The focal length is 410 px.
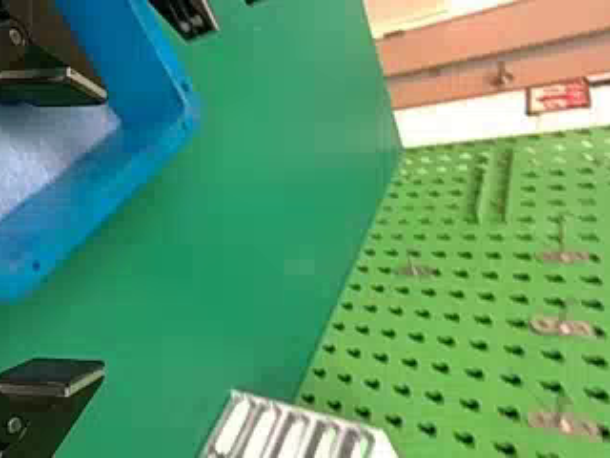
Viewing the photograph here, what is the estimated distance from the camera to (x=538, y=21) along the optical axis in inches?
66.80

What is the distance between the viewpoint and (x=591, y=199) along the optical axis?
78.7 cm

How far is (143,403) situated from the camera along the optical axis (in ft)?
1.468

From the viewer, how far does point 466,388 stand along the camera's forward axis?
1.982 feet

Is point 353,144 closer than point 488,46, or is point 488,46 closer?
point 353,144

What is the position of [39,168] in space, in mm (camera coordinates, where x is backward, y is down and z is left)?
(-340, -51, 225)

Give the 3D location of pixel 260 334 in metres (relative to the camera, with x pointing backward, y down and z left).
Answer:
(-0.618, 0.160, 0.068)

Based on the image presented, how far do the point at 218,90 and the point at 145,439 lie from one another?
0.434 meters

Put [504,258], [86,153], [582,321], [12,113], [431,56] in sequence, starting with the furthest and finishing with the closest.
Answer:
1. [431,56]
2. [504,258]
3. [582,321]
4. [86,153]
5. [12,113]

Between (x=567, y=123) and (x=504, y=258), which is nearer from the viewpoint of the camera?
(x=504, y=258)

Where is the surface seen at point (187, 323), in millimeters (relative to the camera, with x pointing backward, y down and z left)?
(-500, 116, 144)

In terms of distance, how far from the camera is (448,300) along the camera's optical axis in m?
0.731

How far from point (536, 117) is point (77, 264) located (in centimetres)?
127.9

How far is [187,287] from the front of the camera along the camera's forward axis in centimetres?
50.0

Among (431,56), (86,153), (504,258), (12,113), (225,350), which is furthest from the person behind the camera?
(431,56)

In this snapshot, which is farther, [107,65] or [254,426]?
[254,426]

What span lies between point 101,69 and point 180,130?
95mm

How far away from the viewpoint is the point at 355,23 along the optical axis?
2.973 ft

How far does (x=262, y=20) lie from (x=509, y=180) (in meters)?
0.617

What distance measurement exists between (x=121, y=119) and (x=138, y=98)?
40mm

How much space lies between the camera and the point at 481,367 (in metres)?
0.618

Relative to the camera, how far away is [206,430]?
52.3 cm

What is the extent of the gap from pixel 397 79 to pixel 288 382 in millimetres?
1543
